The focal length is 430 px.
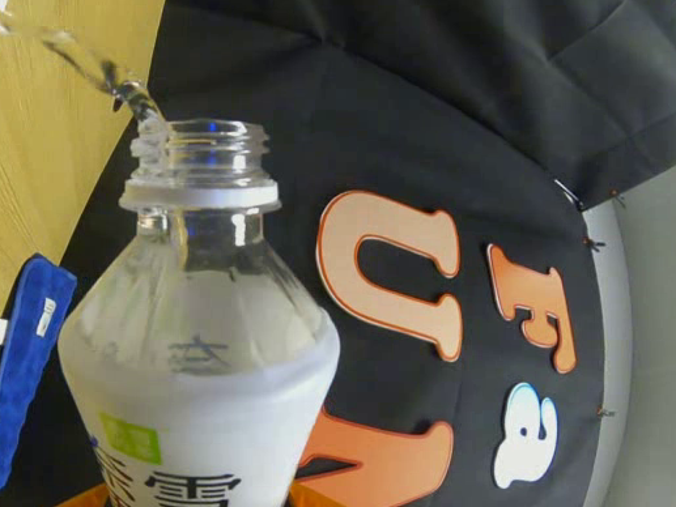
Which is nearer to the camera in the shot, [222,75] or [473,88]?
[222,75]

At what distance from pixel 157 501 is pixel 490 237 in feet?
3.116

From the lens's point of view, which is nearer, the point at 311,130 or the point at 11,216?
the point at 11,216

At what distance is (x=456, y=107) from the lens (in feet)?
3.027

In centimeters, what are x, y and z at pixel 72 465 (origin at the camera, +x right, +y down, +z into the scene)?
(-32.8, 32.1, 39.8)

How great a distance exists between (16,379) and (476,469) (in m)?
0.775

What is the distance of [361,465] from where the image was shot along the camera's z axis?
566mm

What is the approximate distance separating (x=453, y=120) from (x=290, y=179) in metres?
0.464

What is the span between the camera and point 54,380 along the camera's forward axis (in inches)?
17.02

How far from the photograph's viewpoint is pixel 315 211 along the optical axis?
710 mm

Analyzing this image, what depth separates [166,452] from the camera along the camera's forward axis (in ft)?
0.200

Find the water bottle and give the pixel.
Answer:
[204,366]

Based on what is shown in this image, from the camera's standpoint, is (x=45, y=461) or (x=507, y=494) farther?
(x=507, y=494)

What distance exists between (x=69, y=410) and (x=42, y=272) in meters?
0.222

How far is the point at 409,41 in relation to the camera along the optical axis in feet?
2.432

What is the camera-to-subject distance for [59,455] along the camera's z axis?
39.6cm

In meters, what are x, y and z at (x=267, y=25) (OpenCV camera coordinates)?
(-0.090, -0.497, 0.690)

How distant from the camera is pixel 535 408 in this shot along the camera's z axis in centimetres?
80.1
